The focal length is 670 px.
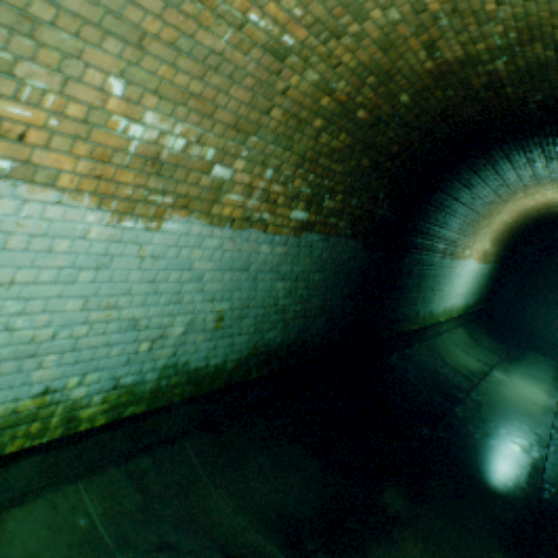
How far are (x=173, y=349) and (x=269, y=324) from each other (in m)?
1.66

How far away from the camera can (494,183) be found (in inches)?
476

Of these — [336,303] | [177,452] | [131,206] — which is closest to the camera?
[131,206]

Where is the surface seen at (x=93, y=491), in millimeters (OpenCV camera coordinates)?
(-1207, 1365, 4770)

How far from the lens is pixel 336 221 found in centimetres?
721

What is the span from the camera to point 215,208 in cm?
496

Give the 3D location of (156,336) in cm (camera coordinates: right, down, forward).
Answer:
(-89, 39, 513)

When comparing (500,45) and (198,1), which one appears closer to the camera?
(198,1)

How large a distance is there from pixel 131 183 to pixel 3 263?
0.87 m

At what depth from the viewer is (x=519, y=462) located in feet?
34.5

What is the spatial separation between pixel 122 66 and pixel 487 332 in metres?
19.5

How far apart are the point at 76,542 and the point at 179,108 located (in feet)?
8.92

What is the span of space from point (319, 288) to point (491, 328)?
53.4ft

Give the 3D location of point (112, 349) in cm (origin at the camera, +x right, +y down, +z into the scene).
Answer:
(-110, 43, 471)

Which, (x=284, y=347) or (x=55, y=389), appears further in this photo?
(x=284, y=347)

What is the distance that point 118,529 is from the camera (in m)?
4.74

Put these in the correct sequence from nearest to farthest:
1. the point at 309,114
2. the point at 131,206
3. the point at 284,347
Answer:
the point at 131,206 → the point at 309,114 → the point at 284,347

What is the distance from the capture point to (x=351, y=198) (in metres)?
7.22

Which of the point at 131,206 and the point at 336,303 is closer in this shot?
the point at 131,206

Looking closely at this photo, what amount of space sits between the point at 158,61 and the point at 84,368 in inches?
81.3

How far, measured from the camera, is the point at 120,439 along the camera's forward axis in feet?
16.9

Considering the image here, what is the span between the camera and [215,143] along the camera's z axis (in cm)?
451

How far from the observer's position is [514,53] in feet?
18.9
